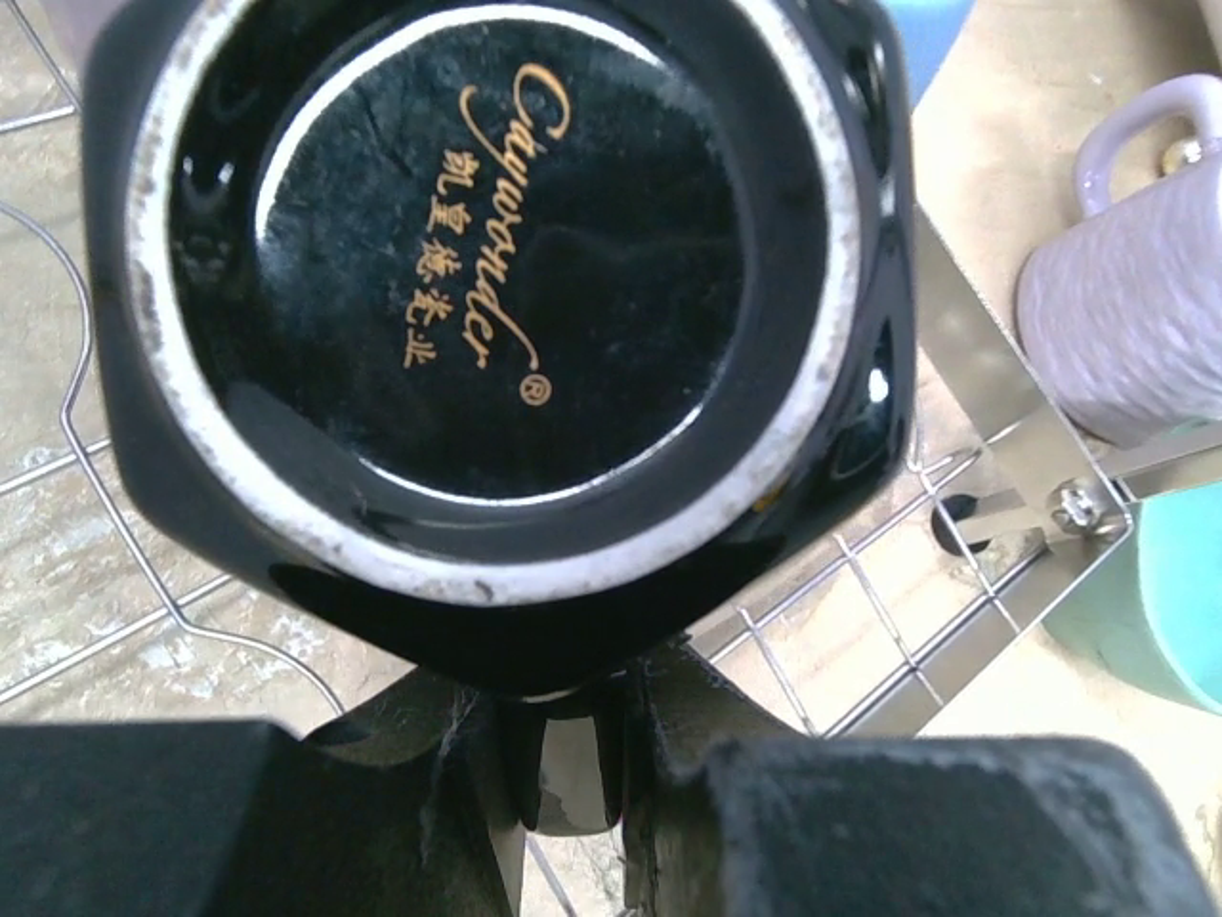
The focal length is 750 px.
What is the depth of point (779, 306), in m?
0.074
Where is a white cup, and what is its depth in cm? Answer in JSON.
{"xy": [1121, 295], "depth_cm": 27.7}
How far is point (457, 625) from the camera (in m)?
0.070
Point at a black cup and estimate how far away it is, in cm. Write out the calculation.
Location: (503, 306)
Endpoints: (100, 346), (913, 346)
Apparent size = 913 − 100 = 813 px
Physical size ≈ 7.7 cm
Distance from the camera = focal length × physical size / apparent size = 750 × 7.7 / 813 = 7.1 cm
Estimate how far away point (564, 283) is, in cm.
7.7
